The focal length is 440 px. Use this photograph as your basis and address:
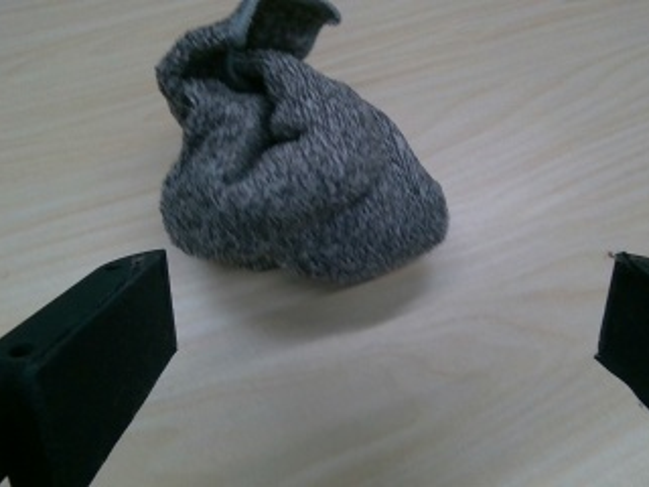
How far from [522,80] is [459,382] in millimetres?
182

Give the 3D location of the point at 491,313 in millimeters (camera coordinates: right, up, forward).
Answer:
(70, -29, 179)

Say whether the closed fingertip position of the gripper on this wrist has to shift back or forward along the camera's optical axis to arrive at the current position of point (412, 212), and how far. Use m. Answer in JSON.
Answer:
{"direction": "forward", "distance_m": 0.047}

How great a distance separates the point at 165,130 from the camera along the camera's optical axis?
0.238 meters

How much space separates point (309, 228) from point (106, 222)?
0.362 ft

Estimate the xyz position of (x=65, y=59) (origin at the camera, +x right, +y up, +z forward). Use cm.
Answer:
(-15.5, 11.0, 27.1)

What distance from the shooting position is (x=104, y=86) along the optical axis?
0.257 m

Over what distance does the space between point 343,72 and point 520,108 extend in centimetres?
10.2

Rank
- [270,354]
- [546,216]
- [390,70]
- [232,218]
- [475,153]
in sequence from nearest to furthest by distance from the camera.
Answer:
1. [232,218]
2. [270,354]
3. [546,216]
4. [475,153]
5. [390,70]

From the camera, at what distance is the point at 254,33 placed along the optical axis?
0.156m

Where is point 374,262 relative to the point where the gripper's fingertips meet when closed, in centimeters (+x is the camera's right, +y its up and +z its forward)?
(0.3, 0.0, 5.2)

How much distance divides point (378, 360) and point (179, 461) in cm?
8.0

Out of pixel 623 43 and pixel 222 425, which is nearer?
pixel 222 425

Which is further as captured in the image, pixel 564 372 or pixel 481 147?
pixel 481 147

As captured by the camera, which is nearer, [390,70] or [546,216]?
[546,216]

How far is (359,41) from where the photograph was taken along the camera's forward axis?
0.891ft

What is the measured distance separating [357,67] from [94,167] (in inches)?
6.06

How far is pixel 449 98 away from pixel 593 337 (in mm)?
145

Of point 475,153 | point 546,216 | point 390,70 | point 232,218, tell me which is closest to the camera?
point 232,218

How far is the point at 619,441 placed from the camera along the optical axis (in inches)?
6.00

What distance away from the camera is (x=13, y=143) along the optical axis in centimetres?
23.7

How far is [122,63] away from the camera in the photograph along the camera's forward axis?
26.7cm

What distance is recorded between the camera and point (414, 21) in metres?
0.280

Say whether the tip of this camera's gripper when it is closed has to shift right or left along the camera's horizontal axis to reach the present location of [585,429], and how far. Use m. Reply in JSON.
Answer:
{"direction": "right", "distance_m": 0.080}

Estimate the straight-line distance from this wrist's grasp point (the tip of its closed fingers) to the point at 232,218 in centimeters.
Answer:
6.2

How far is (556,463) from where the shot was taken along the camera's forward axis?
0.492ft

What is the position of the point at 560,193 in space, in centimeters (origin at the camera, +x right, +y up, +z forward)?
(11.5, 2.4, 20.8)
